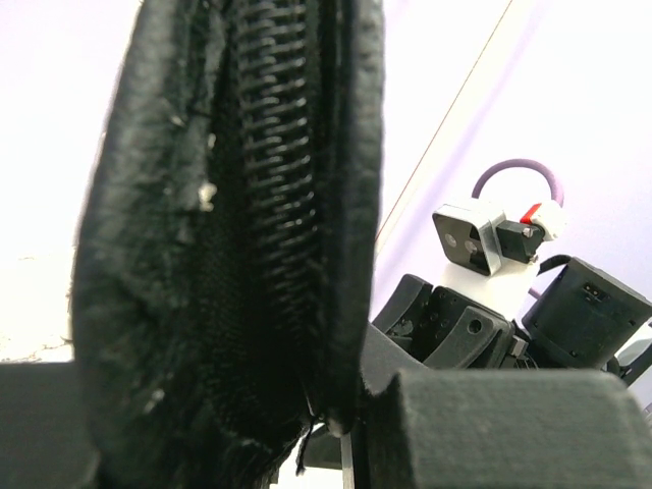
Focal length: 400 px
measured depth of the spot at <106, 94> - 661 millimeters.
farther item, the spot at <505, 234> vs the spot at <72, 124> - The spot at <72, 124>.
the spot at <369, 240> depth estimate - 65 millimeters.
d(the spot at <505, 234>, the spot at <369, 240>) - 188 millimeters.
